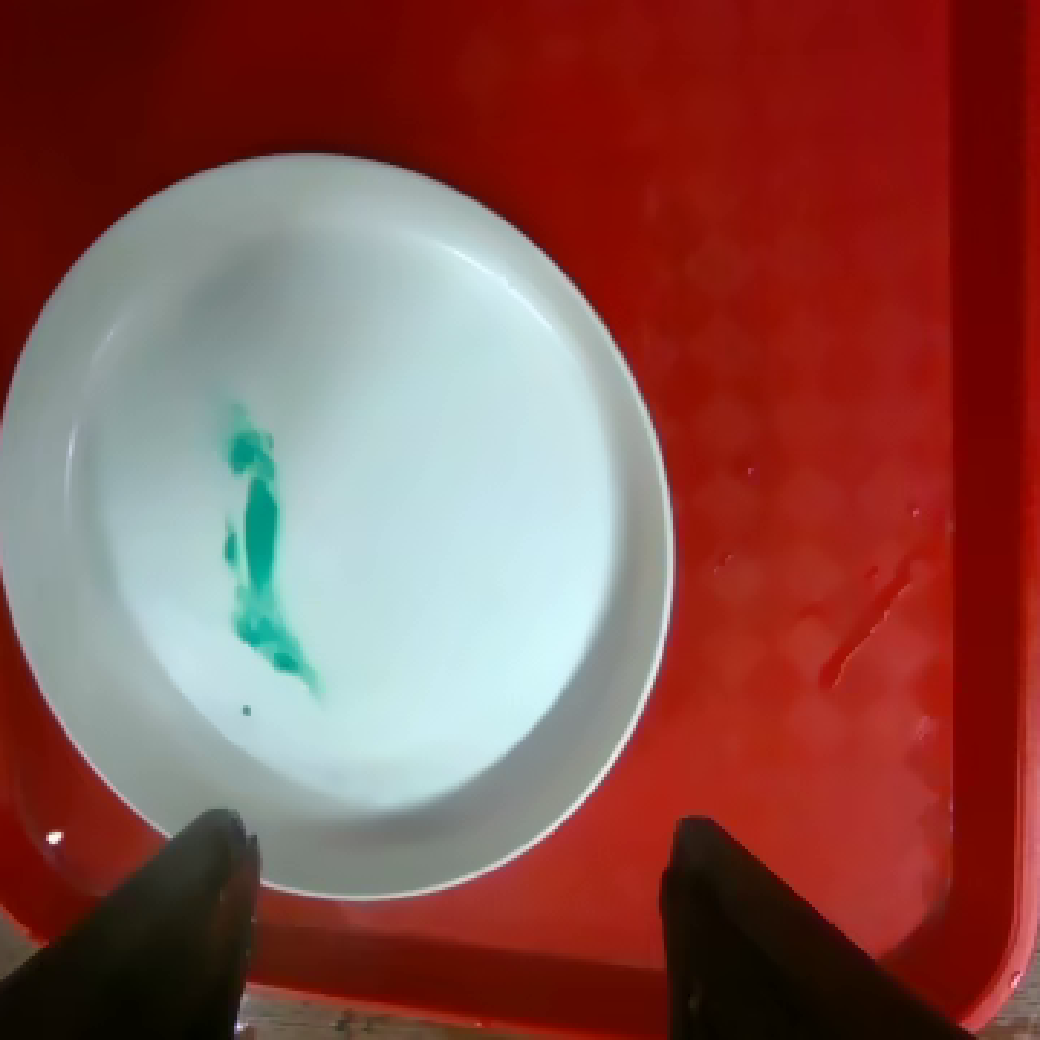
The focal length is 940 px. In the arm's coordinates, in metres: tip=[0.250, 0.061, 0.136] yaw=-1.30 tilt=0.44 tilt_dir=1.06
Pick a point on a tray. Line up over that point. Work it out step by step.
Tray: at (743, 154)
Going straight down, the gripper lands at: (637, 589)
Offset right in the image ≈ 0.021 m
Offset up in the image ≈ 0.101 m
Image right, in the arm's axes = (cos(yaw), sin(yaw)) = (cos(-1.30), sin(-1.30)) = (0.267, -0.964)
Image up, in the arm's axes = (-sin(yaw), cos(yaw)) = (0.964, 0.267)
Move = offset right × image right + offset up × image up = 0.021 × (0.267, -0.964) + 0.101 × (0.964, 0.267) = (0.103, 0.007) m
Target = tip + move = (0.250, 0.061) + (0.103, 0.007) = (0.353, 0.068) m
Length of the move = √(0.103² + 0.007²) = 0.103 m
Lined up before moving (within 0.02 m)? 0.103 ≥ 0.02, so no
